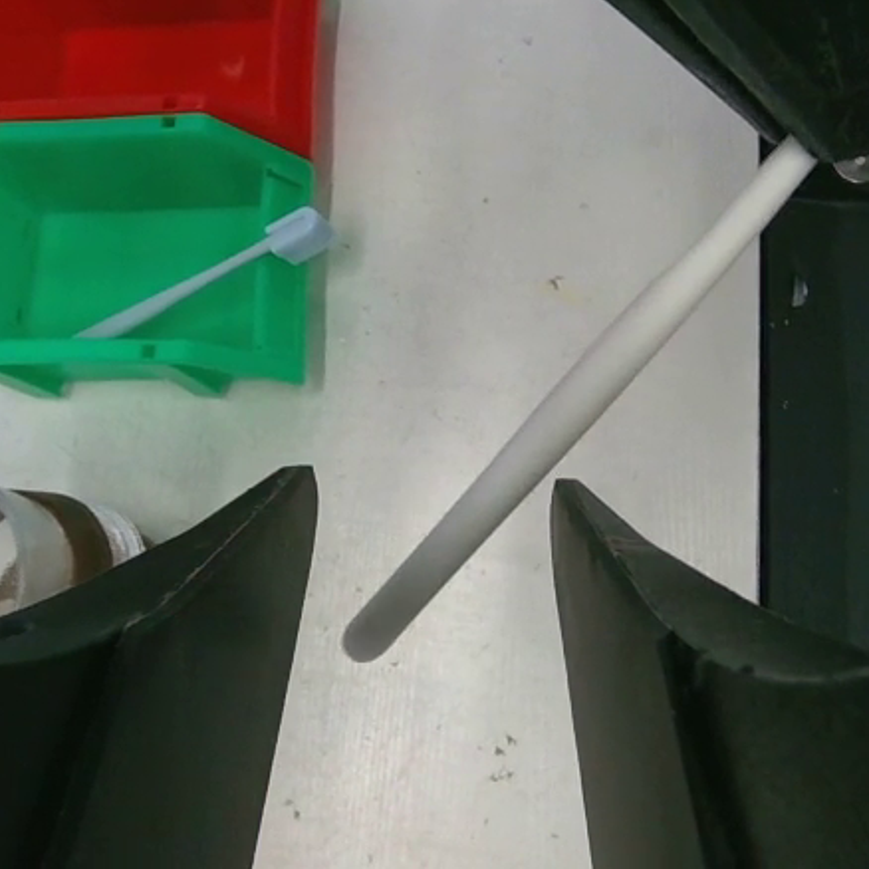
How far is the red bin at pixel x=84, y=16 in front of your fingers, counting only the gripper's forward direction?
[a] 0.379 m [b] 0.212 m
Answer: a
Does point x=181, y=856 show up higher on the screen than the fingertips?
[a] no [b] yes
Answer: a
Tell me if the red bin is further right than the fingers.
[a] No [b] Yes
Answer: a
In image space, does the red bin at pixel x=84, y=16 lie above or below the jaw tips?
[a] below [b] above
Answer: b
